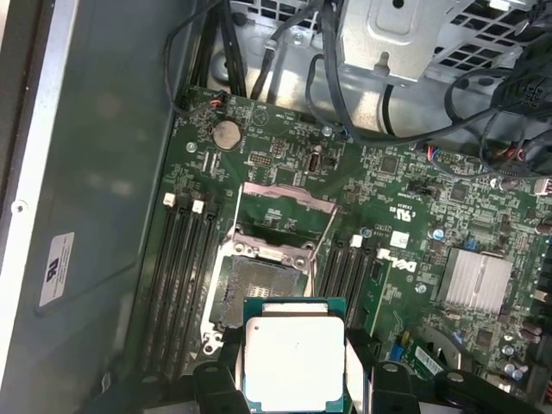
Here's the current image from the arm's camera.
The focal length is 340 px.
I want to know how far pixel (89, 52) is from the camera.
5.1 in.
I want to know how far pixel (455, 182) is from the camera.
10.3 in.
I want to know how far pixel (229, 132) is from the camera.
9.8 in.
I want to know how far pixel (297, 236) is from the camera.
10.3 in.
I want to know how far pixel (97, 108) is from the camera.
5.8 in.
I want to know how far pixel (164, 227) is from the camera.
10.0 in.
